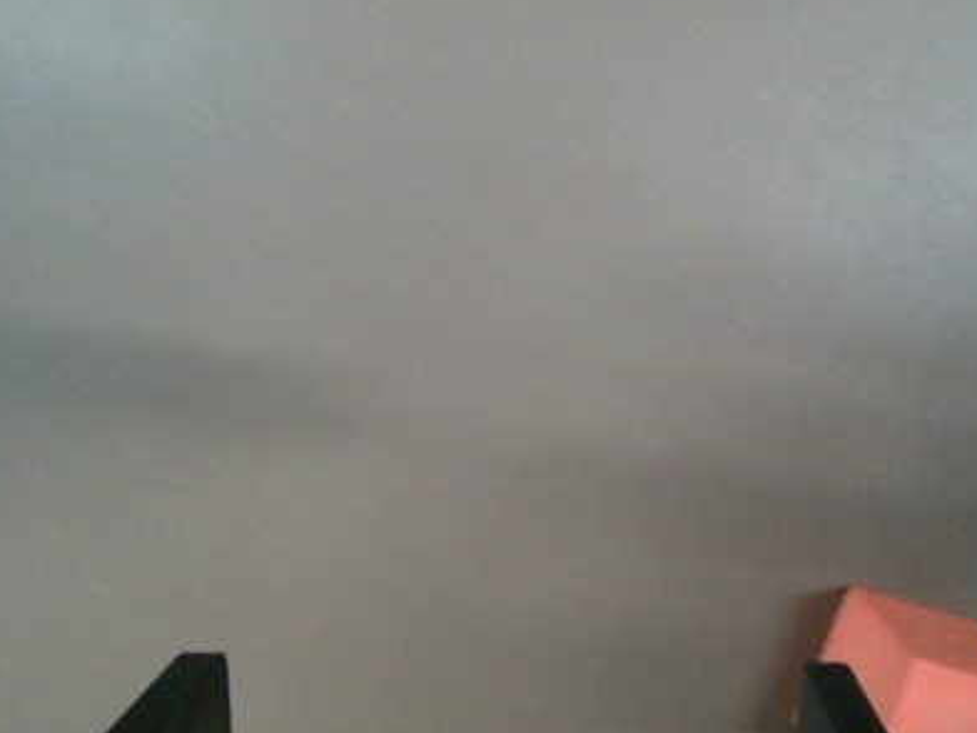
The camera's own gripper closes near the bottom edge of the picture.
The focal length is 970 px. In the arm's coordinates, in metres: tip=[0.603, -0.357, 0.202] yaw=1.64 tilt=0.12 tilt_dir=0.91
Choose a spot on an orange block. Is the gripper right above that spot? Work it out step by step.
Orange block: at (963, 711)
Going straight down, the gripper lands at: (500, 425)
Error right in the picture ≈ 0.157 m
Error up in the picture ≈ -0.093 m
Picture right, in the arm's axes = (cos(yaw), sin(yaw)) = (cos(1.64), sin(1.64)) = (-0.069, 0.998)
Picture up, in the arm's axes = (-sin(yaw), cos(yaw)) = (-0.998, -0.069)
Move = error right · picture right + error up · picture up = 0.157 · (-0.069, 0.998) + (-0.093) · (-0.998, -0.069) = (0.082, 0.163) m
Target = tip + move = (0.603, -0.357) + (0.082, 0.163) = (0.685, -0.194) m
Distance to move = √(0.082² + 0.163²) = 0.182 m
Lined up (within 0.02 m)? 0.182 ≥ 0.02, so no
